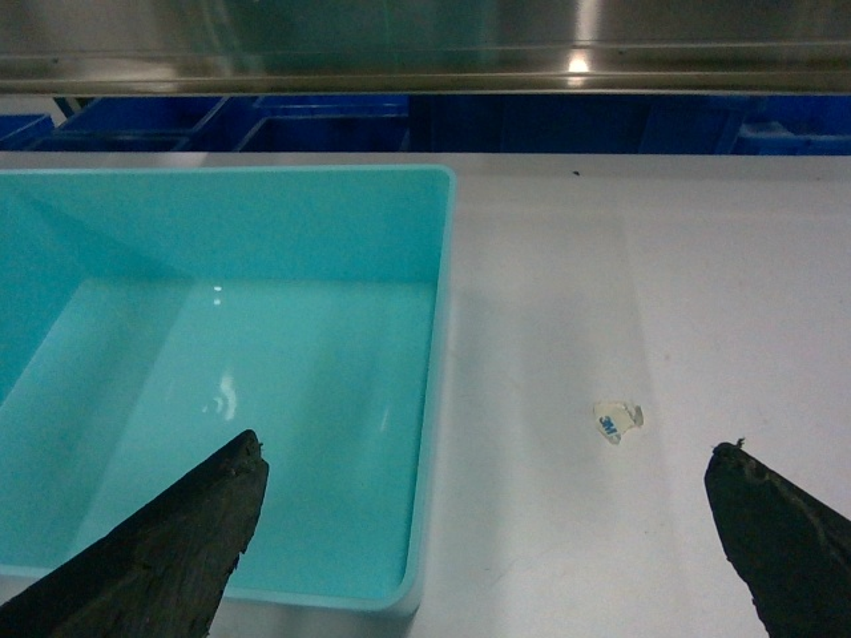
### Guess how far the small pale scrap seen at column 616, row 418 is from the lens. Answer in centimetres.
31.9 cm

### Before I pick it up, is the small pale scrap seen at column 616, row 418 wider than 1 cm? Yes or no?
Yes

